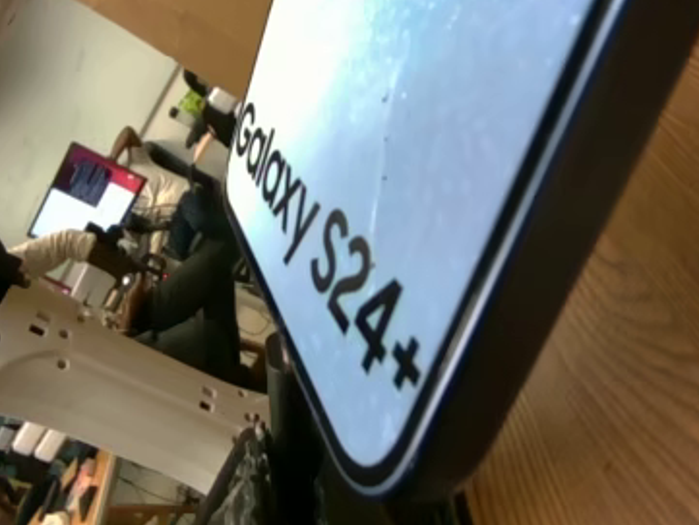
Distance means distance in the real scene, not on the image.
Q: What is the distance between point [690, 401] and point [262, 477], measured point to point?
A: 37.9 cm
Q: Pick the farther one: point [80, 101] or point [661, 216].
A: point [80, 101]
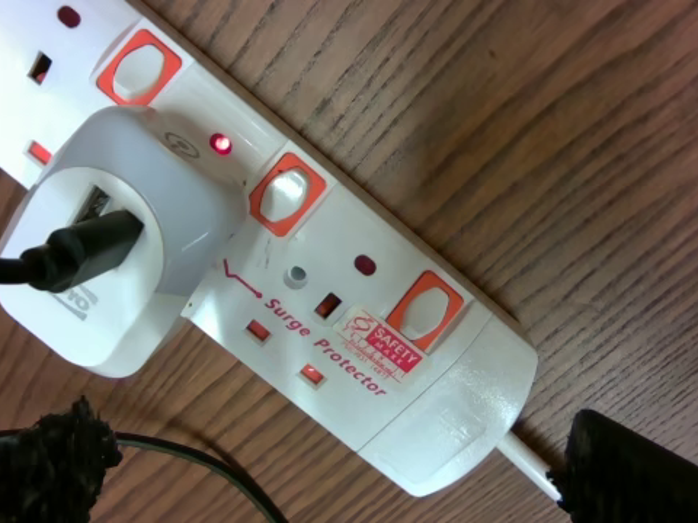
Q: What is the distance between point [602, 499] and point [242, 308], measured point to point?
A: 10.4 cm
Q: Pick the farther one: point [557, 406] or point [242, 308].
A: point [557, 406]
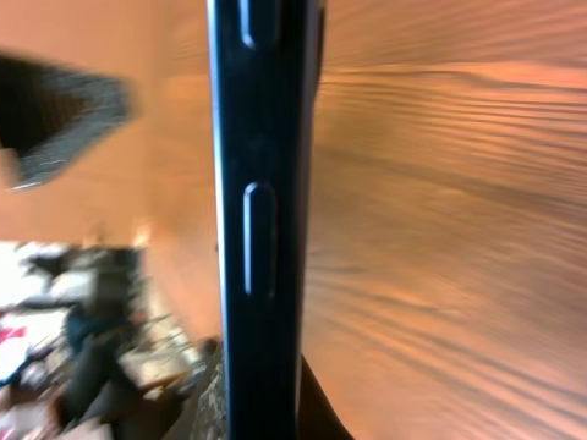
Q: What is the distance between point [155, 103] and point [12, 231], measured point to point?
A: 39.3 cm
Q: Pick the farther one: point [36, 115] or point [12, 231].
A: point [12, 231]
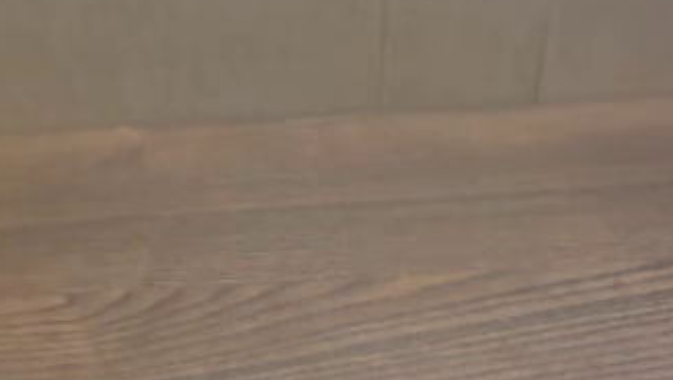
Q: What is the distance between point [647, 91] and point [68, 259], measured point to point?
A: 54.1 cm
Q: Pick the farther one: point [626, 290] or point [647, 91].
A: point [647, 91]
